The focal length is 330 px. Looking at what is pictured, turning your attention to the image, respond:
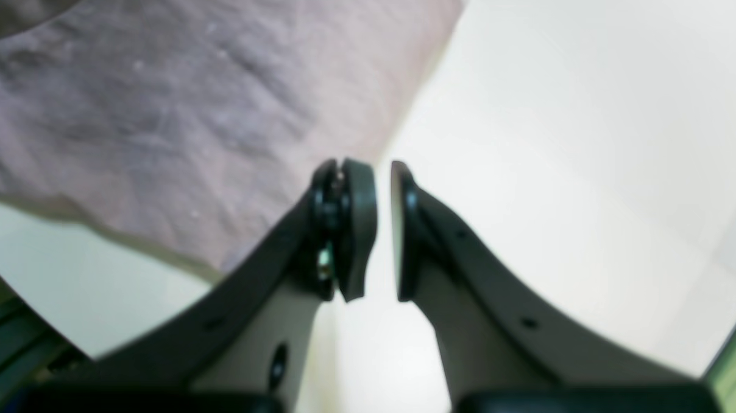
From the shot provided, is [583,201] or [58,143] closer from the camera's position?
[58,143]

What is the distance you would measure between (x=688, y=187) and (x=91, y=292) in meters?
0.436

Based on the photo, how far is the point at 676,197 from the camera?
0.277 metres

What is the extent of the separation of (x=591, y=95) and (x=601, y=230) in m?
0.103

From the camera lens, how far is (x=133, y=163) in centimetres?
16.5

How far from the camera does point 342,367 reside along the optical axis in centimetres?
20.1

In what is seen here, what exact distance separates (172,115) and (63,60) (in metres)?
0.049

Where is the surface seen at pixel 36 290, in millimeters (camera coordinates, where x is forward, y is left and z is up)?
(165, 163, -41)

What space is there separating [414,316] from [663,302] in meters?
0.239

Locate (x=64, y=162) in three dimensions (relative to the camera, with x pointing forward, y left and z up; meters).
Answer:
(0.159, 0.143, 0.021)

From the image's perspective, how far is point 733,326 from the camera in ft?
1.044

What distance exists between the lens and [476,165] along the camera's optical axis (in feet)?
0.715

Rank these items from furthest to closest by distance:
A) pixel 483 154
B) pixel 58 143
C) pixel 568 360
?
pixel 483 154
pixel 58 143
pixel 568 360

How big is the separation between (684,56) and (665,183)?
0.107m

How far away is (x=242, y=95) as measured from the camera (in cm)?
17.0

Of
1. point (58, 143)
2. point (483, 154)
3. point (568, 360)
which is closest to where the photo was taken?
point (568, 360)

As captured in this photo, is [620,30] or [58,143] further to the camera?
[620,30]

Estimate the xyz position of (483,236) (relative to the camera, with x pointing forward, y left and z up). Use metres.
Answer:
(0.223, -0.078, -0.021)

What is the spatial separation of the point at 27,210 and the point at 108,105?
64 millimetres

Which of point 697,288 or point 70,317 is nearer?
point 70,317

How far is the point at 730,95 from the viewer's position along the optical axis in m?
0.290

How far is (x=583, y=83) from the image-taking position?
0.239 meters

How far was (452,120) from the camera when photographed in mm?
211
